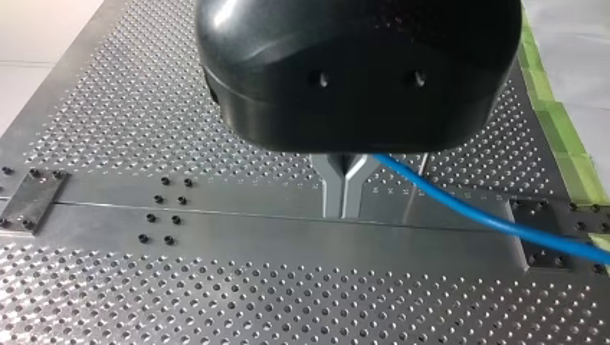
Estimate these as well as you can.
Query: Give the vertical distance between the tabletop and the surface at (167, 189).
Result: 0.0 cm
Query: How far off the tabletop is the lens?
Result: 43.8 cm
